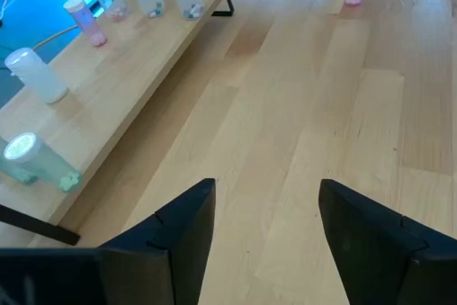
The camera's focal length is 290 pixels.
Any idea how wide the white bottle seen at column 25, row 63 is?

32 mm

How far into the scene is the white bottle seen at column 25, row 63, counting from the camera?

325 mm

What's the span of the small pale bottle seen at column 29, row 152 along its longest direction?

67 mm

